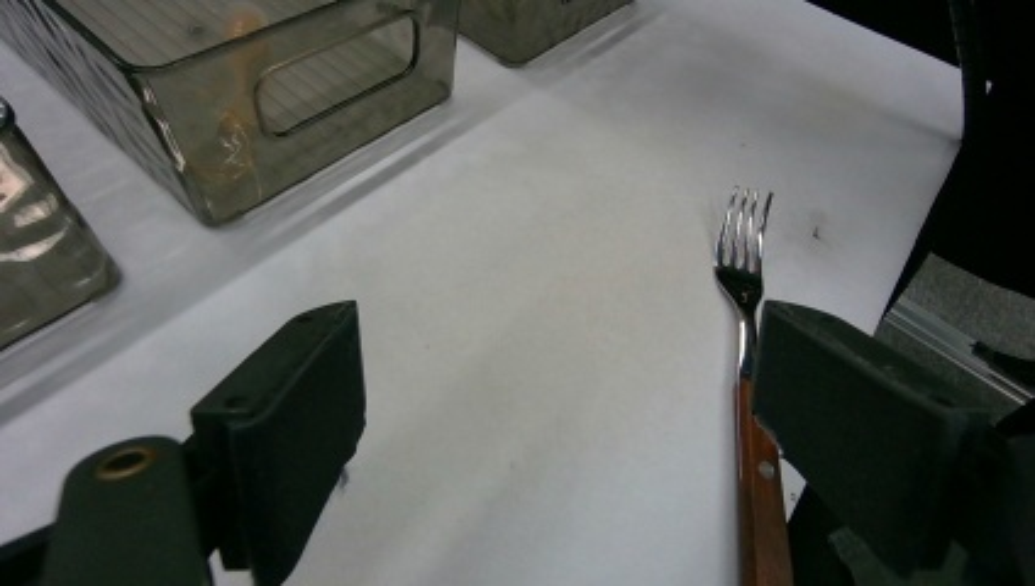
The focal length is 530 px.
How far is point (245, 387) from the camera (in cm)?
7.1
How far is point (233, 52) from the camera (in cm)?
17.7
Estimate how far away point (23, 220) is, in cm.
16.0
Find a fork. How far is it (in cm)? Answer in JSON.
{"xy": [738, 245], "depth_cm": 27.0}
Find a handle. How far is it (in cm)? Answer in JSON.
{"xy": [760, 487], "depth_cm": 18.9}
